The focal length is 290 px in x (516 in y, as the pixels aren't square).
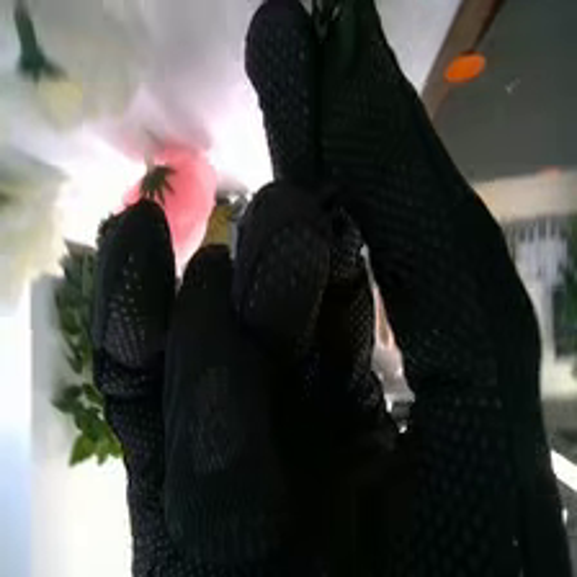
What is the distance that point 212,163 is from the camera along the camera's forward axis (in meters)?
0.17

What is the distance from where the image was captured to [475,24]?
0.11 m

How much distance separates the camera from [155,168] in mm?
150

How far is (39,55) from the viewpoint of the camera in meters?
0.10

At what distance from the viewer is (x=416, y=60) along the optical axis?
12.1 cm

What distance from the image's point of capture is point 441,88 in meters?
0.13

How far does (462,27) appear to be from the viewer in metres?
0.11

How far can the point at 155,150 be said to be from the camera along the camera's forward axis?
0.15m
